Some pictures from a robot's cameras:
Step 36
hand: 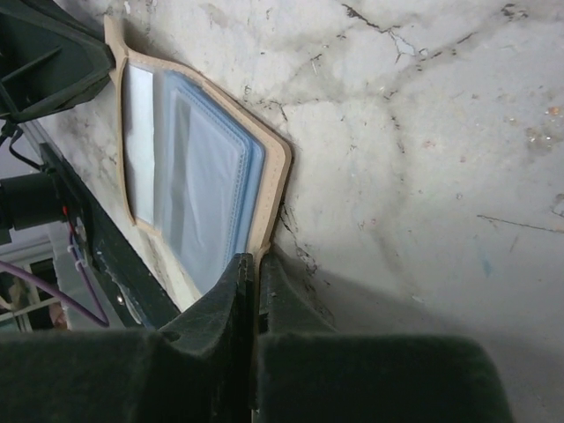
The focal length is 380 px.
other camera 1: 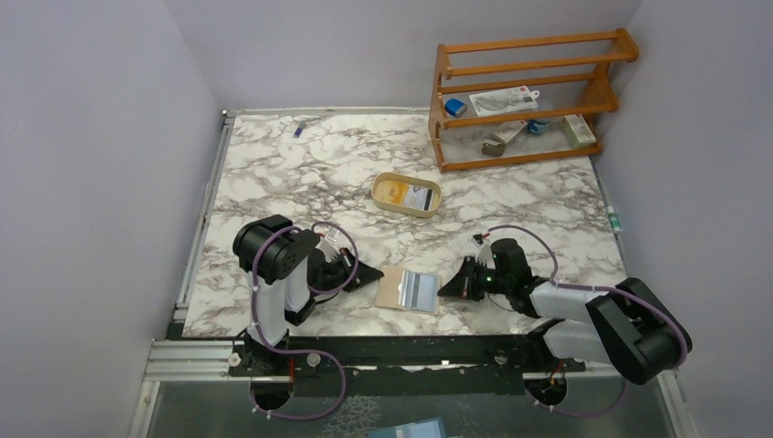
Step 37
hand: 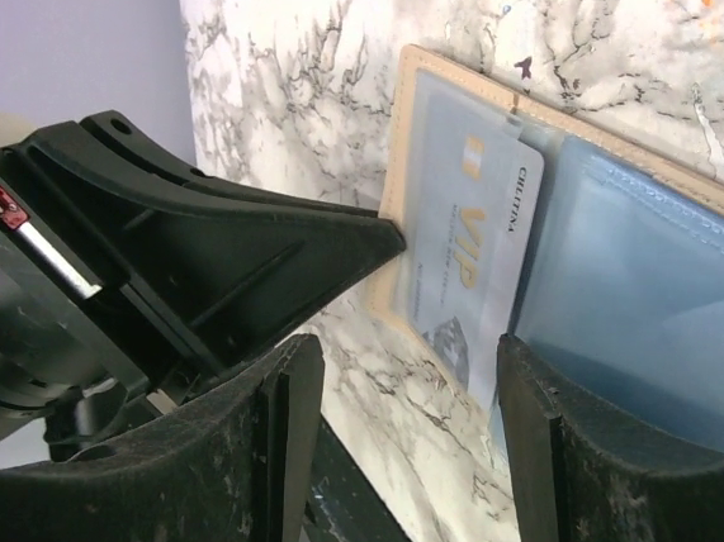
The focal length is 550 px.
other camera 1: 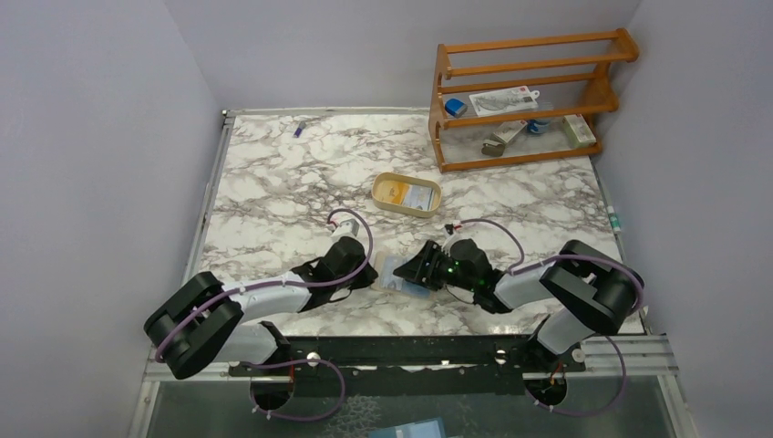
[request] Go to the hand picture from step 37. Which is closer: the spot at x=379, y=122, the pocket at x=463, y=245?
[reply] It looks like the pocket at x=463, y=245 is nearer.
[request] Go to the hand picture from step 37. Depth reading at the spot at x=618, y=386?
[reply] Estimated at 12.0 cm.
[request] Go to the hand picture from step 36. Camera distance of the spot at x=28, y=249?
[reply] The camera is 67.2 cm from the spot at x=28, y=249.
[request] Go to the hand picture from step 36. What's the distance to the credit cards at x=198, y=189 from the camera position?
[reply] Estimated at 16.9 cm.
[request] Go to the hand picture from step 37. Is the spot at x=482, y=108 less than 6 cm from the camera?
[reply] No
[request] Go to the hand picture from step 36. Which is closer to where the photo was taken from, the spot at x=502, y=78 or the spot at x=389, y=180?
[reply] The nearer one is the spot at x=502, y=78.
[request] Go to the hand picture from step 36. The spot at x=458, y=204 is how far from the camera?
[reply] About 8.7 cm.
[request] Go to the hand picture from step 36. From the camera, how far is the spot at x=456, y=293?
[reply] Its depth is about 9.3 cm.
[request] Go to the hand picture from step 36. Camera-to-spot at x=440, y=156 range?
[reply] Approximately 8.8 cm.
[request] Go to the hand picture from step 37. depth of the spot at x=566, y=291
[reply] Roughly 13.2 cm from the viewpoint.
